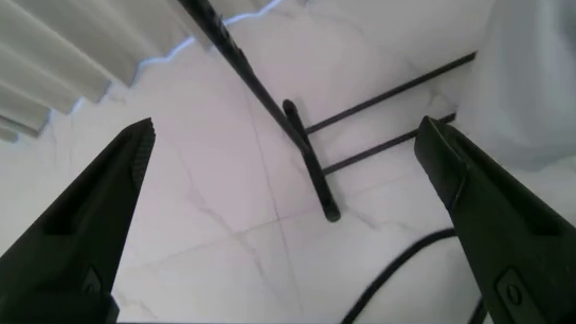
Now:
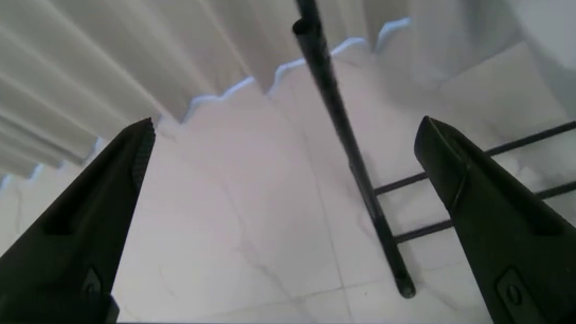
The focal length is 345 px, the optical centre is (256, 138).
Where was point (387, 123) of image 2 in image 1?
[317, 68]
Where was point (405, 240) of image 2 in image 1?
[331, 172]
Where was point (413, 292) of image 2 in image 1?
[338, 216]
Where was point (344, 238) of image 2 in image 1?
[280, 176]
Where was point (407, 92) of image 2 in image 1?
[336, 38]
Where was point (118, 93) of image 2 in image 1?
[60, 60]
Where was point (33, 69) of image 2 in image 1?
out of view
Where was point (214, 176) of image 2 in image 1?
[163, 133]
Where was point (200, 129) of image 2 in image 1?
[148, 91]
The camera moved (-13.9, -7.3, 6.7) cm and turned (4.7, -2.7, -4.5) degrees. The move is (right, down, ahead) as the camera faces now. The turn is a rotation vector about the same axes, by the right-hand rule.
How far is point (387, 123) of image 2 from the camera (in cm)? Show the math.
In image 1: (317, 68)
Lens distortion: small
With the camera's turn undone = (317, 68) rotated by (-4.7, 2.7, 4.5) degrees = (337, 102)
Parallax in x = 337 - 387 = -50 px
Pixels from centre = 337 - 256 = 81 px
Depth = (focal length × move right - pixels from centre × move ahead) / parallax = (345 × (-13.9) - 81 × 6.7) / (-50) = (-4795.5 - 542.7) / (-50) = -5338.2 / (-50) = 106.8 cm
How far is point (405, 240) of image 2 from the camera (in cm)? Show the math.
In image 1: (331, 172)
Lens distortion: small
With the camera's turn undone = (331, 172) rotated by (-4.7, 2.7, 4.5) degrees = (345, 208)
Parallax in x = 345 - 405 = -60 px
Pixels from centre = 345 - 256 = 89 px
Depth = (focal length × move right - pixels from centre × move ahead) / parallax = (345 × (-13.9) - 89 × 6.7) / (-60) = (-4795.5 - 596.3) / (-60) = -5391.8 / (-60) = 89.9 cm
